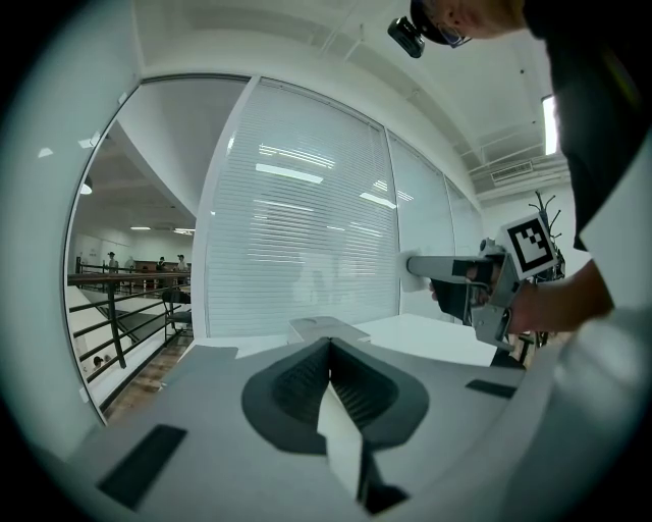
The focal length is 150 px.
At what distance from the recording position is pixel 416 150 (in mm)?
1236

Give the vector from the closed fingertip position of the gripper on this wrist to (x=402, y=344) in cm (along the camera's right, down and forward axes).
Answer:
(28.3, 26.2, 40.0)

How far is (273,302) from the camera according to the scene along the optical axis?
2.002 ft

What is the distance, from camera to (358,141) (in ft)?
2.950

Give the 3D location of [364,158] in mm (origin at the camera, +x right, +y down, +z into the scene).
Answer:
(254, -691, 903)

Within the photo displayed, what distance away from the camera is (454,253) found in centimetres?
143.7

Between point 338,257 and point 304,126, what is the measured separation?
31.15 inches

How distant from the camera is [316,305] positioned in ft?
2.273

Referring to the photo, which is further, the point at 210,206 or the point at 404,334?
the point at 404,334

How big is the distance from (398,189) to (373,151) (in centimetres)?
33.7

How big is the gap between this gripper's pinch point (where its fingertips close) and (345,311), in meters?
0.687

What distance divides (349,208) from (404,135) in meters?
1.245

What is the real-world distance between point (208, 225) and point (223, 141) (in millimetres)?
428

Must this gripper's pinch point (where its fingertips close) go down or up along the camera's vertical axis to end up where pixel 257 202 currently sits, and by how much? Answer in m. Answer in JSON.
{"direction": "up", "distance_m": 0.308}

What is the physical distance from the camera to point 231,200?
55.8 cm

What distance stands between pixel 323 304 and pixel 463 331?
0.698 m

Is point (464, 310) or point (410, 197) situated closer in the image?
point (464, 310)

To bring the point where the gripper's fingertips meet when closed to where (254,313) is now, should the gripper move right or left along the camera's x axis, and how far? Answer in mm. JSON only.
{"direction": "left", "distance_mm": 300}

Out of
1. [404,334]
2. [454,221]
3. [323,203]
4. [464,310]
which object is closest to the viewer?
[464,310]

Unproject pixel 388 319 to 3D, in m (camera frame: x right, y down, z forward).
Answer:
(0.366, 0.342, 0.836)

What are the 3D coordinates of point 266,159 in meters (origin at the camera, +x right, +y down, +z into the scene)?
(-0.285, -0.487, 0.628)

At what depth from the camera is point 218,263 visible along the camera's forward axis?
0.525 m

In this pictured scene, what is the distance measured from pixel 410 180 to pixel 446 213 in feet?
2.325

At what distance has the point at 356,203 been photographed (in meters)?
0.836

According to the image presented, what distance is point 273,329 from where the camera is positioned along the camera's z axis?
59.8cm

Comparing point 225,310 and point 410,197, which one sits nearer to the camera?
point 225,310

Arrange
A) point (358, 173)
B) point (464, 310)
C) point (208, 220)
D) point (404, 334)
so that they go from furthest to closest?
1. point (358, 173)
2. point (404, 334)
3. point (208, 220)
4. point (464, 310)
